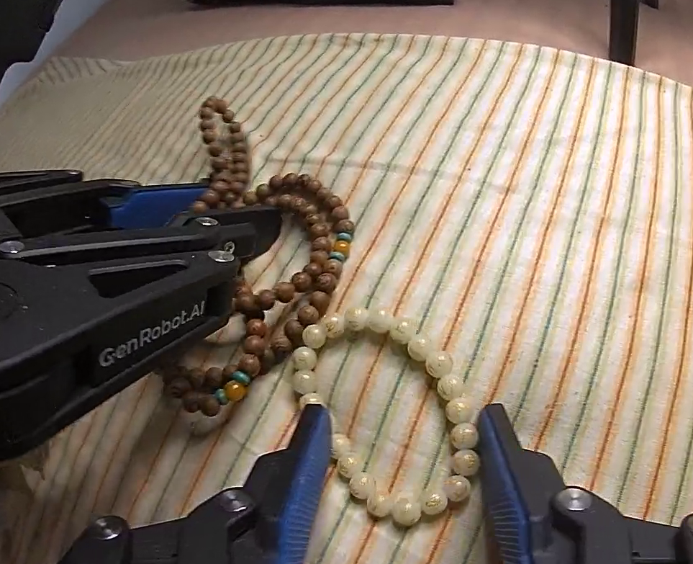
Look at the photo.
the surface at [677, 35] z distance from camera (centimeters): 19.7
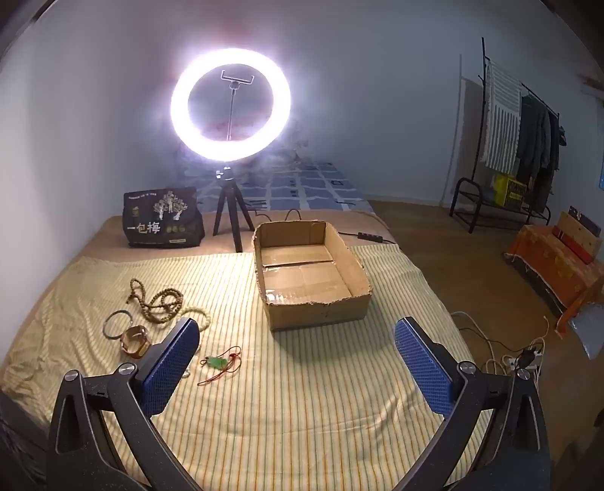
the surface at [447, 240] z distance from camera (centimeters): 134.5
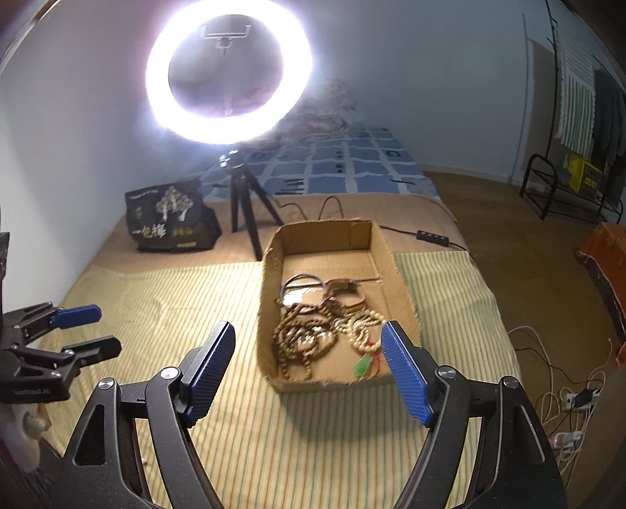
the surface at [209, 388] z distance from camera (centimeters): 7.5
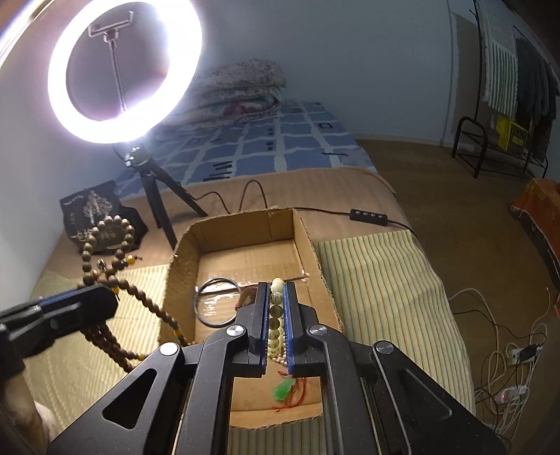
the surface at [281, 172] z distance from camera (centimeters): 52.2
